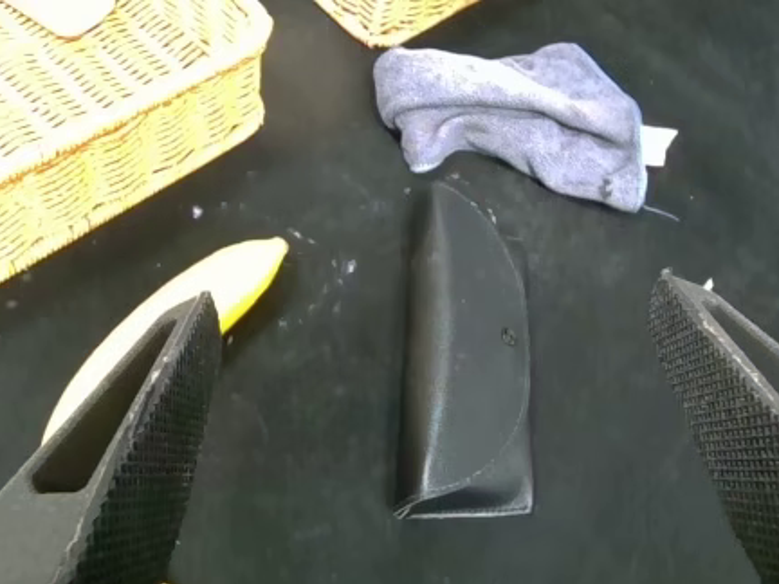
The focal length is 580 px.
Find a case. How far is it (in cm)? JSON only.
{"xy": [464, 390], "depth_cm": 27.5}
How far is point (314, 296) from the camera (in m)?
0.318
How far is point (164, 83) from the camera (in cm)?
27.6
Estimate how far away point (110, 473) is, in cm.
7.5
